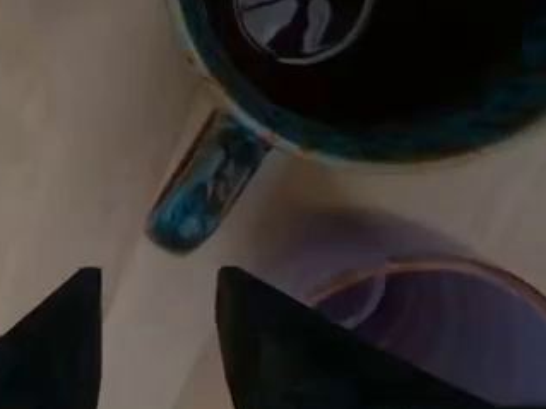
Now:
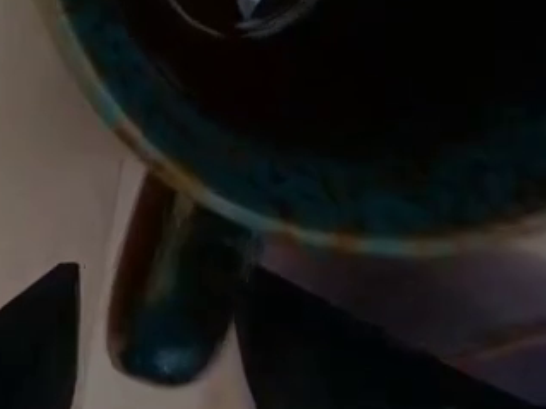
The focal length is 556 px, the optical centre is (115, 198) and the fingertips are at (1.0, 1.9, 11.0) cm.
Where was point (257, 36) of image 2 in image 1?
[304, 63]
